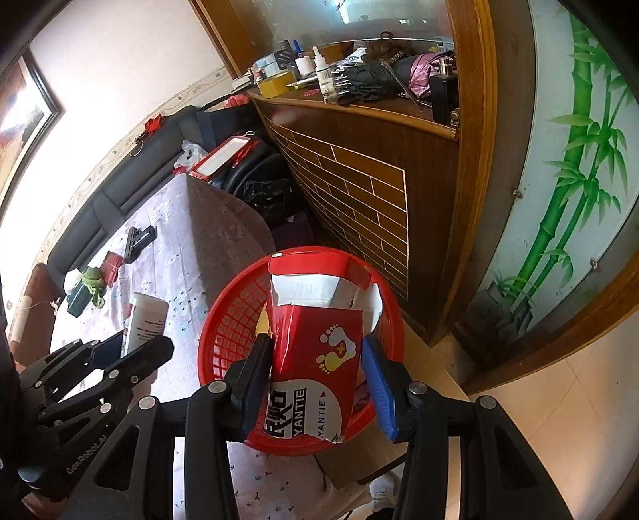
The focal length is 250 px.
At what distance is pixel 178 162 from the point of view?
115.6cm

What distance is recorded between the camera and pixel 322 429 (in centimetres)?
8.9

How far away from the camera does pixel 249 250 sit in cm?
75.6

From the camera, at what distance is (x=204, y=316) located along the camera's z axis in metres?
0.32

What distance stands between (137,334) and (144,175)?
62.03 inches

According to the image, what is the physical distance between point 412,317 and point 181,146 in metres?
1.54

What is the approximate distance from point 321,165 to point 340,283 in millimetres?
603

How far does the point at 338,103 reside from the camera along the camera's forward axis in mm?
349

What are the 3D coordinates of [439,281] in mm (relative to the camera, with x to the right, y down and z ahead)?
(286, 14, 515)

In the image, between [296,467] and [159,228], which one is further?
[159,228]

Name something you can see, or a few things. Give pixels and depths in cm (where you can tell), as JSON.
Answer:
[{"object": "torn red carton", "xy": [319, 339], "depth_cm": 9.3}, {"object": "red mesh basket", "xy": [223, 319]}]

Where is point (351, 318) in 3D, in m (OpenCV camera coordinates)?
(0.015, 0.018, 0.102)

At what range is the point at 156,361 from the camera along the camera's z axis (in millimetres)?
120

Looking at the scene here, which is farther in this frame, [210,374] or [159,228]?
[159,228]

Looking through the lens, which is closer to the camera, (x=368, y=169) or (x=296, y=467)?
(x=296, y=467)

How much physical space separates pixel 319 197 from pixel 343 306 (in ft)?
2.55

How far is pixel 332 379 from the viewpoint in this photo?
94 millimetres

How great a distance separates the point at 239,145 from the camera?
40.55 inches
